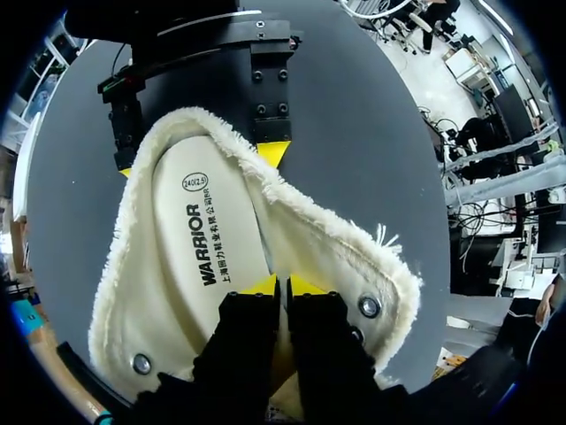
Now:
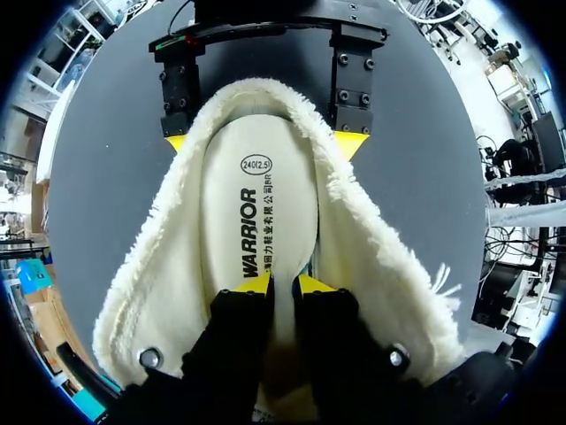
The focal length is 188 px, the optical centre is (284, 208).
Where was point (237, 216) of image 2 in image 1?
[187, 230]
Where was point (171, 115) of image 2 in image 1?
[121, 150]
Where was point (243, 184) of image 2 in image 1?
[187, 201]
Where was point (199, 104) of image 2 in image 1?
[141, 137]
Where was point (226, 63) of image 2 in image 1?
[166, 91]
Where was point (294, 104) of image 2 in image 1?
[215, 128]
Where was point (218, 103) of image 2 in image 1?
[155, 134]
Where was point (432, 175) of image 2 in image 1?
[372, 165]
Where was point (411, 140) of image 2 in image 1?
[346, 136]
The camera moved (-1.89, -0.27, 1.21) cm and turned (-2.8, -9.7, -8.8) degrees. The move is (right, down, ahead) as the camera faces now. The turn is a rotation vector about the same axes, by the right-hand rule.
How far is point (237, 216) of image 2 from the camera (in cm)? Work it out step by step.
Match in image 1: (187, 230)
Lens distortion: too large to triangulate
Depth by eye ≈ 10.6 cm
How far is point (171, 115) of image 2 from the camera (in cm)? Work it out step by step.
Match in image 1: (121, 150)
Lens distortion: too large to triangulate
Depth by eye ≈ 8.6 cm
